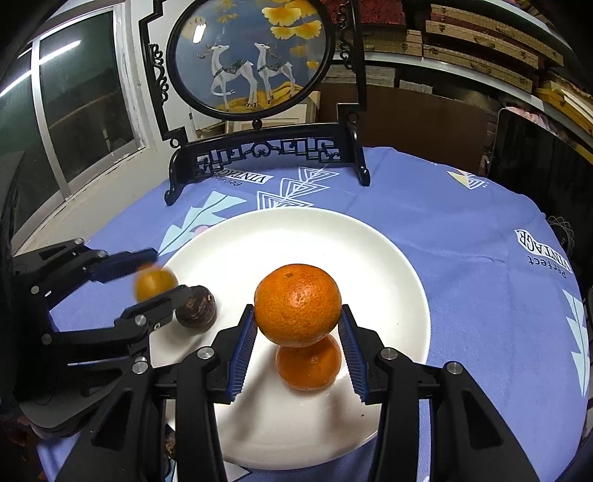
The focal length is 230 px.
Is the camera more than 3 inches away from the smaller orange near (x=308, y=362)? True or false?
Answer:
true
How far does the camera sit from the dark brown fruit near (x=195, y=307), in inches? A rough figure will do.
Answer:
around 7 inches
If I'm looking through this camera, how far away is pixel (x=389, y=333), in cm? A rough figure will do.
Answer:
around 17 centimetres
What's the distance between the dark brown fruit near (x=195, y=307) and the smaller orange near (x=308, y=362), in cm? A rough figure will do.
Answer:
around 11 centimetres
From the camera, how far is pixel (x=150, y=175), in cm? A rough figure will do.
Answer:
around 108 centimetres
